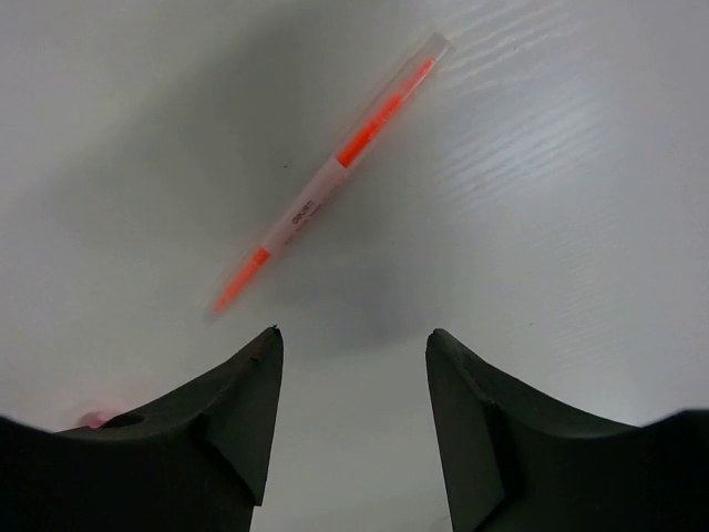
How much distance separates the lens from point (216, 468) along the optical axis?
0.257 ft

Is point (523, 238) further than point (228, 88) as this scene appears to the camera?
Yes

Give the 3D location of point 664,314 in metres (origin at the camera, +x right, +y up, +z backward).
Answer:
(0.143, -0.020, -0.204)

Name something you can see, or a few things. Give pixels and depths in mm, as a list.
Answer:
- white table (576,222): 175 mm
- orange pen (332,188): 165 mm

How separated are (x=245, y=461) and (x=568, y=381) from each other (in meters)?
0.194

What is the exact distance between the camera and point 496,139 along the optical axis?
15.5 cm

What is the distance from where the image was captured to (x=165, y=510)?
0.061 metres

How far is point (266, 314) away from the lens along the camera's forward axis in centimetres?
20.4

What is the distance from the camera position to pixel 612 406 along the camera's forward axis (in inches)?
9.65

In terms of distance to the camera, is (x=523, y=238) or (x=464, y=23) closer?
(x=464, y=23)

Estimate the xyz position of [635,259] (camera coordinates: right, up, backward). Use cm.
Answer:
(11.7, 0.5, -18.6)

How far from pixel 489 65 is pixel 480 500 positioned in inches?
4.98

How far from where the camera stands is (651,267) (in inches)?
7.42

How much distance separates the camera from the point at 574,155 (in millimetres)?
159

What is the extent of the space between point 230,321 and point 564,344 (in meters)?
0.164

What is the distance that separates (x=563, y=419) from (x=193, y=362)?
0.645ft

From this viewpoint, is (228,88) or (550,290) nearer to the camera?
(228,88)

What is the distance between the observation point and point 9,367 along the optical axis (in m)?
0.227
